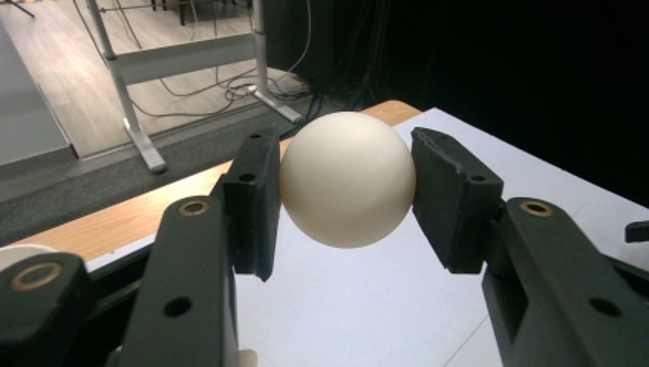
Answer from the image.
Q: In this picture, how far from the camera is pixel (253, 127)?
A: 191.7 cm
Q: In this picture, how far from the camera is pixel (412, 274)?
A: 36.3 cm
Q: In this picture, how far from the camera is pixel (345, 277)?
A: 35.5 cm
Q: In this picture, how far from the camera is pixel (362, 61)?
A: 180.3 cm
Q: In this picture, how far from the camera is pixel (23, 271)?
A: 5.9 cm
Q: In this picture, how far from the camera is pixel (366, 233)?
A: 10.5 cm
